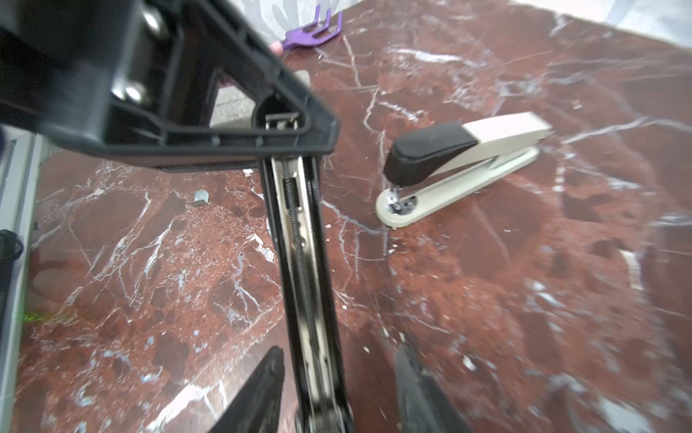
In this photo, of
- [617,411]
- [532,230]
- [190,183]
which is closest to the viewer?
[617,411]

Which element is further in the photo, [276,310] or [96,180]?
[96,180]

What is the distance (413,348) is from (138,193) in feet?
1.059

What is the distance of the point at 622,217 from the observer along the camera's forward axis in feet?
0.613

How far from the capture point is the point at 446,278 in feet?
0.602

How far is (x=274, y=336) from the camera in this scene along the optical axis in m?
0.181

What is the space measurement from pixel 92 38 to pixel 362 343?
184mm

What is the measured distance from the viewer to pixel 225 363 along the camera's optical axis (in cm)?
17.7

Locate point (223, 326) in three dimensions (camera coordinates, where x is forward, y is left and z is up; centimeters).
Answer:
(19.0, 8.8, -7.9)

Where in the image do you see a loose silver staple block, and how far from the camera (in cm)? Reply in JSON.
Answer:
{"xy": [200, 198], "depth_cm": 26.2}

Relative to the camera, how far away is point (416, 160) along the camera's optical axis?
15.9cm

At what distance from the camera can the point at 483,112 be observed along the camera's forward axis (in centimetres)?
26.5

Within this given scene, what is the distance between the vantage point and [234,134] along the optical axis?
0.281ft

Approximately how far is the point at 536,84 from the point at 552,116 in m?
0.050

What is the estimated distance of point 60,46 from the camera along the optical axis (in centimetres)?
6.3

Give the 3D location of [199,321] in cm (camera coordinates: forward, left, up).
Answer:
(19.5, 10.9, -7.7)

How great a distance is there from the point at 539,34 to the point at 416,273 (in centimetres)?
36.2

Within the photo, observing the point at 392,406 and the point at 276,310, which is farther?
the point at 276,310
